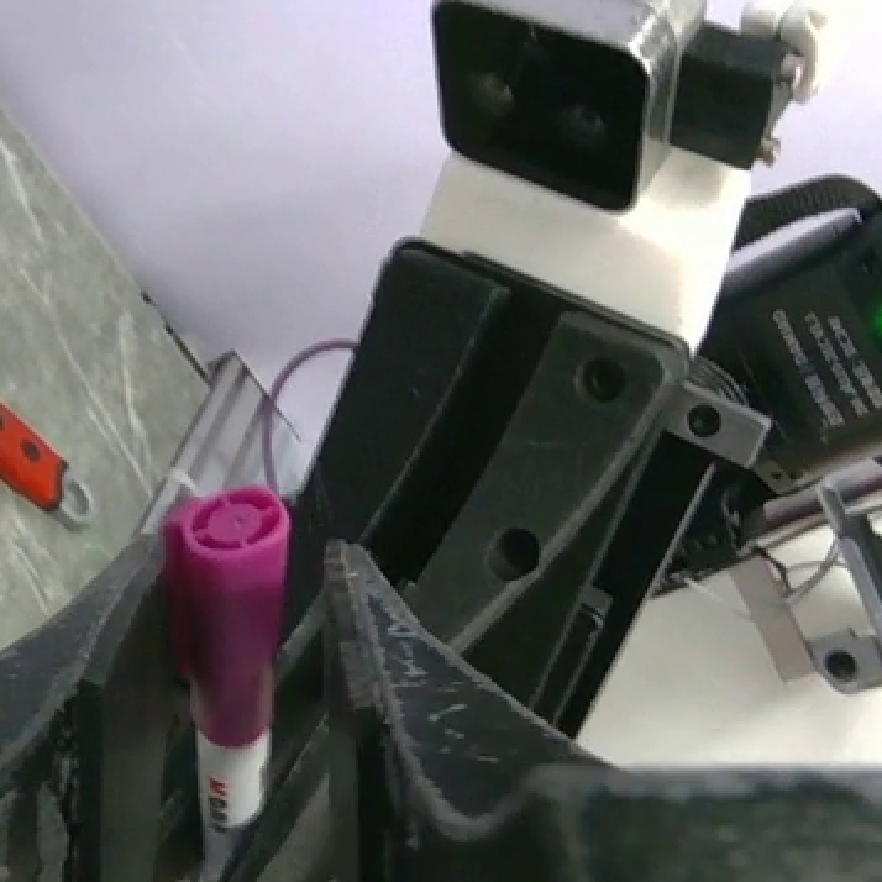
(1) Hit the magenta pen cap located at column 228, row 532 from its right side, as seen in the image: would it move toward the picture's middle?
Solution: no
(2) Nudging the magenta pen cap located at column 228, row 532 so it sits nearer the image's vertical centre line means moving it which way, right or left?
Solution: right
